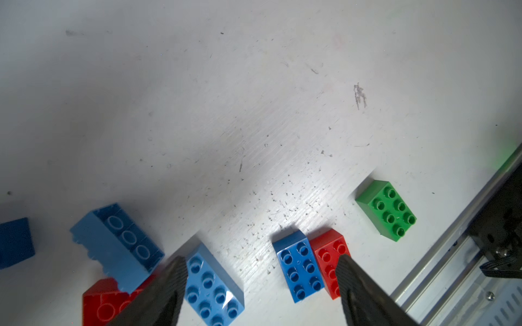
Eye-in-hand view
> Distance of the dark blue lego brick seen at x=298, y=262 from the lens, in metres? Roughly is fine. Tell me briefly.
The dark blue lego brick seen at x=298, y=262 has a depth from the camera of 0.16m.
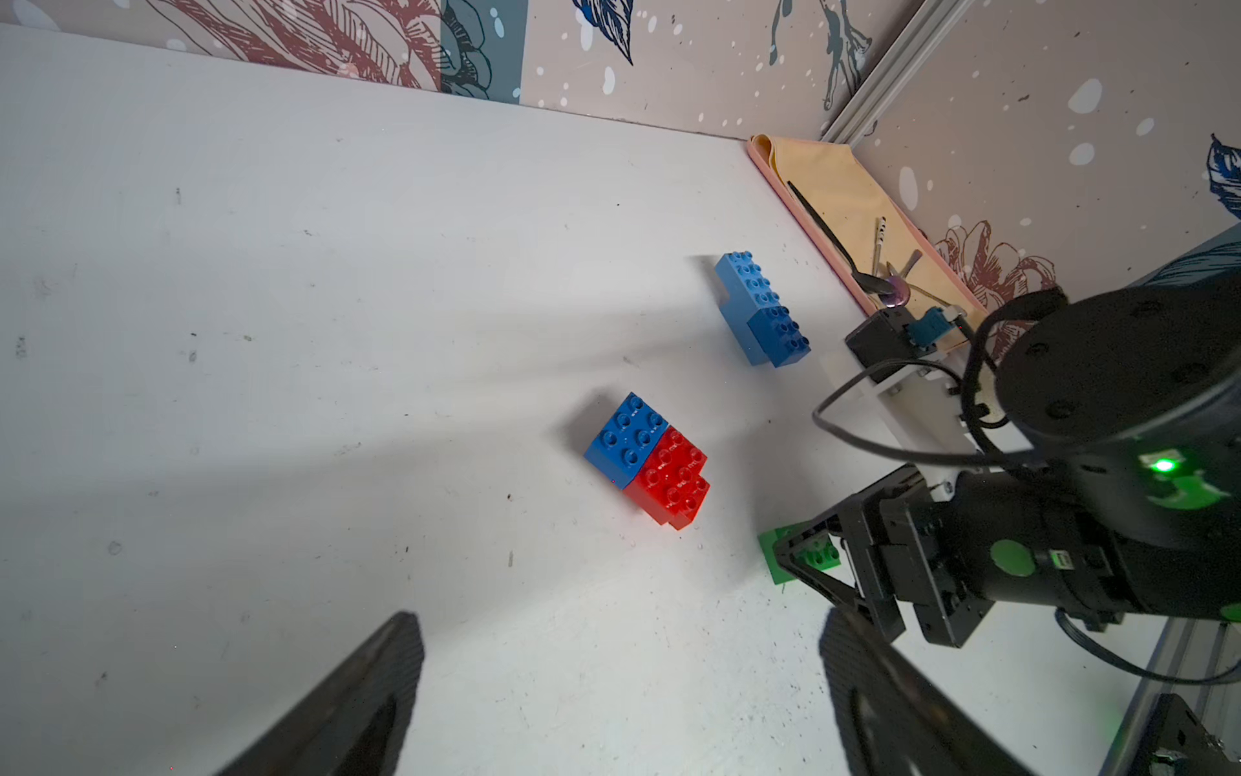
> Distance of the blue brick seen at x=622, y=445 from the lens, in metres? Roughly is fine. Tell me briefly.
The blue brick seen at x=622, y=445 has a depth from the camera of 0.27m.
